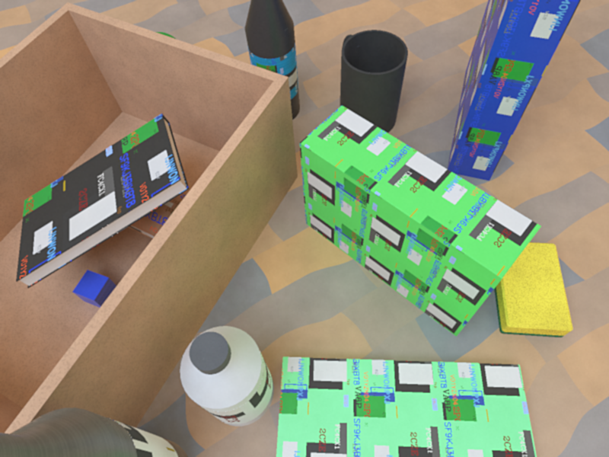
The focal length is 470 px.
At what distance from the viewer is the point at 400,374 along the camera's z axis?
0.473m

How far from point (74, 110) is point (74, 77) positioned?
0.140 feet

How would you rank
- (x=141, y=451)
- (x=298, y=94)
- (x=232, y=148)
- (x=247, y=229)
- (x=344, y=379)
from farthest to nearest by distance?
(x=298, y=94)
(x=247, y=229)
(x=344, y=379)
(x=232, y=148)
(x=141, y=451)

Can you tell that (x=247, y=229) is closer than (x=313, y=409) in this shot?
No

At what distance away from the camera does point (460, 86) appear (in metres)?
0.693

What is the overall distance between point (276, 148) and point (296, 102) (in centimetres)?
16.2

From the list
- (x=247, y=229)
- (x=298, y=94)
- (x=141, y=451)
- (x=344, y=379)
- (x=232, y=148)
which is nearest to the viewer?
(x=141, y=451)

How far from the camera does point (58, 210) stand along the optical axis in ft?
1.672

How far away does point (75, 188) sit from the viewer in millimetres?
522

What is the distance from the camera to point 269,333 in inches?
20.37

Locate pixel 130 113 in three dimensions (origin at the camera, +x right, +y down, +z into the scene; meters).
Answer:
(-0.255, -0.168, 0.686)

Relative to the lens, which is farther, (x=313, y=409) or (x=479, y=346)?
(x=479, y=346)

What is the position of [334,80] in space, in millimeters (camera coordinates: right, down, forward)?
(46, -225, 711)

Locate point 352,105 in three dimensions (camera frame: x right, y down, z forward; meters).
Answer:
(0.062, -0.160, 0.609)

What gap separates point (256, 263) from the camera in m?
0.562

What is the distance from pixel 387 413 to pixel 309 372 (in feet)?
0.283

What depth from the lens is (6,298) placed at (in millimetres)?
550

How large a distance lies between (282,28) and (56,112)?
0.302 metres

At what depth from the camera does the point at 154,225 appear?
528mm

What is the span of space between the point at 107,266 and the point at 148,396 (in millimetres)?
173

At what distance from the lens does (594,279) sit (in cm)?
53.3

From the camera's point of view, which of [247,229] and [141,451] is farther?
[247,229]

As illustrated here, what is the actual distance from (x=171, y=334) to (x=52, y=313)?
0.572ft
